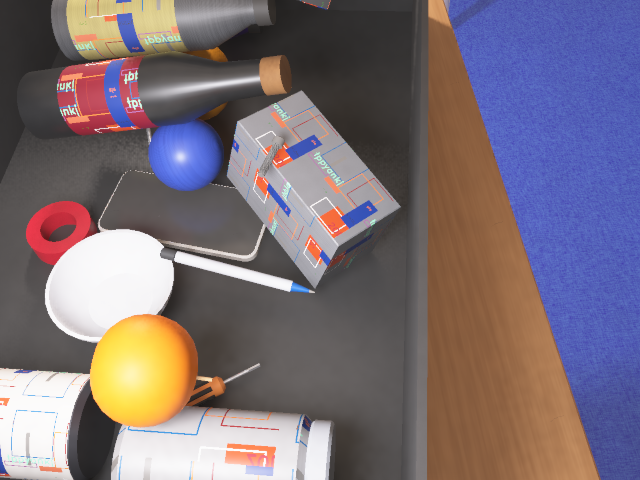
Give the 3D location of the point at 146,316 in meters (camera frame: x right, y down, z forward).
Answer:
(-0.109, 0.048, 0.434)

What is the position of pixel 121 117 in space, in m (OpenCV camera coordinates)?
(-0.164, -0.101, 0.570)

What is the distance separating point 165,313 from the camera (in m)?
0.57

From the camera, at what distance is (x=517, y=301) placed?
0.57m

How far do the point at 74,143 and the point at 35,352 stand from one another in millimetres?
227

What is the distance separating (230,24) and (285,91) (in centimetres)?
9.6

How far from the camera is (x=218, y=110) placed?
0.67m

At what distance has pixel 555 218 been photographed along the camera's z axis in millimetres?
1453

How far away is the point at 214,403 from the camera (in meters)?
0.53

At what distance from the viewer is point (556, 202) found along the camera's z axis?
1476mm

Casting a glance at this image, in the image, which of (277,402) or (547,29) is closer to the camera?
(277,402)

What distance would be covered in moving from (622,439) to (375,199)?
902 millimetres

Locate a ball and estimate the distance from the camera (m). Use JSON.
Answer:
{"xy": [186, 155], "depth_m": 0.586}

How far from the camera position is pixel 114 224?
619 millimetres

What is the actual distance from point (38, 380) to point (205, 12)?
32.4 cm

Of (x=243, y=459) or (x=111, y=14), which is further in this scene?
(x=111, y=14)

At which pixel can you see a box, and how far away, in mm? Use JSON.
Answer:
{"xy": [310, 188], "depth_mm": 518}

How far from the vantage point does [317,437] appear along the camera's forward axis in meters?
0.44

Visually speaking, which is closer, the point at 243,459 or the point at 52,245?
the point at 243,459
